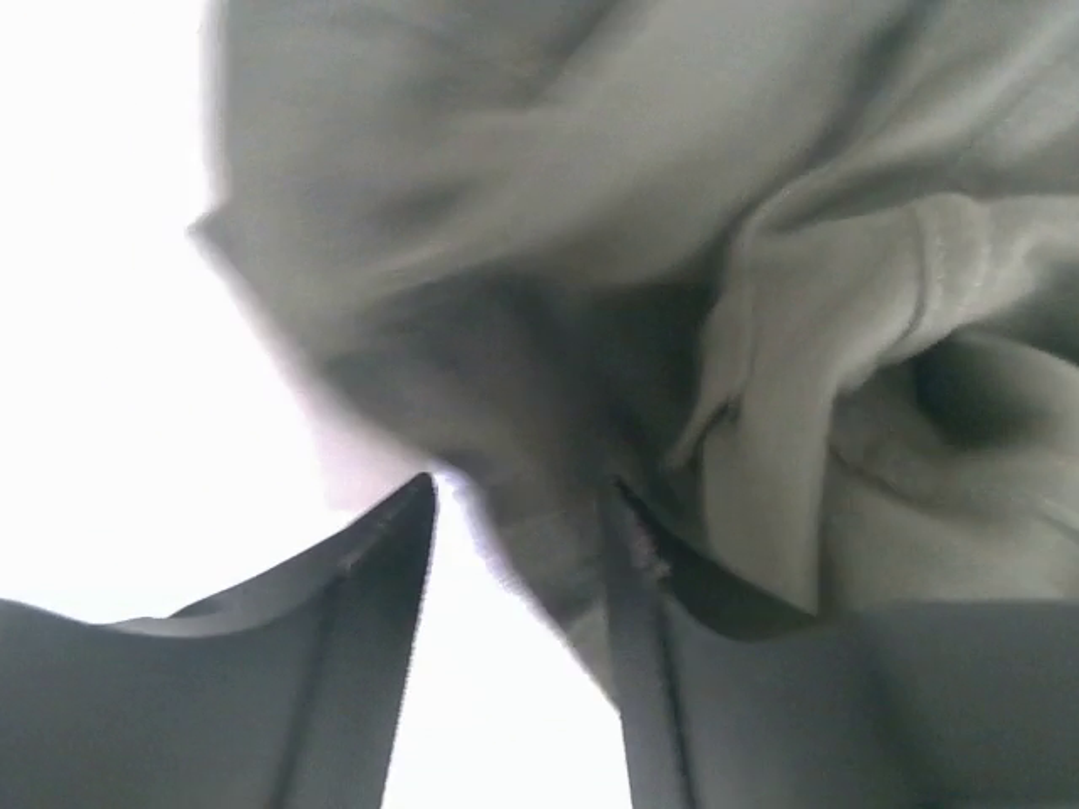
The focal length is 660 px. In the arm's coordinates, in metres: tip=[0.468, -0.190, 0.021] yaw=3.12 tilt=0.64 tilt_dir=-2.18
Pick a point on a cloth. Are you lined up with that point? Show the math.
Cloth: pixel (735, 253)
Where the gripper would land, going straight down: (514, 482)
Gap right in the image ≈ 0.040 m
Gap up in the image ≈ 0.051 m
Image right, in the arm's axes = (cos(yaw), sin(yaw)) = (cos(3.12), sin(3.12)) = (-1.000, 0.022)
Image up, in the arm's axes = (-sin(yaw), cos(yaw)) = (-0.022, -1.000)
Move = gap right × image right + gap up × image up = 0.040 × (-1.000, 0.022) + 0.051 × (-0.022, -1.000) = (-0.041, -0.050) m
Goal = tip + move = (0.468, -0.190) + (-0.041, -0.050) = (0.427, -0.240) m
Length of the move = √((-0.041)² + (-0.050)²) = 0.065 m
Lined up (within 0.02 m)? 0.065 ≥ 0.02, so no
